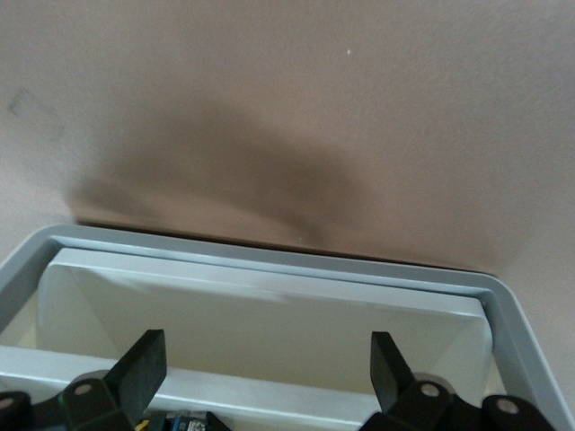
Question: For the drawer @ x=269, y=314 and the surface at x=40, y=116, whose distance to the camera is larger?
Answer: drawer @ x=269, y=314

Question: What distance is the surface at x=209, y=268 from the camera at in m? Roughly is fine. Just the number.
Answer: 0.20

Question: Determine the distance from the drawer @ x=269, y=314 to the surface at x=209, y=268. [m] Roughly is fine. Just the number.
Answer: 0.05

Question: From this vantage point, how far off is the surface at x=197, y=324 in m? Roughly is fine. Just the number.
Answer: 0.23

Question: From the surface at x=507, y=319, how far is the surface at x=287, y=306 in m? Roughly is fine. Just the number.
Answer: 0.12

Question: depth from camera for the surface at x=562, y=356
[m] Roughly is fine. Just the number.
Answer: 0.25

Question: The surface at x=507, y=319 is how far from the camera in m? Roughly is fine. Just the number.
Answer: 0.18

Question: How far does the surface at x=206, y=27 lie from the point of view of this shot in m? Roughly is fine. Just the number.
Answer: 0.13

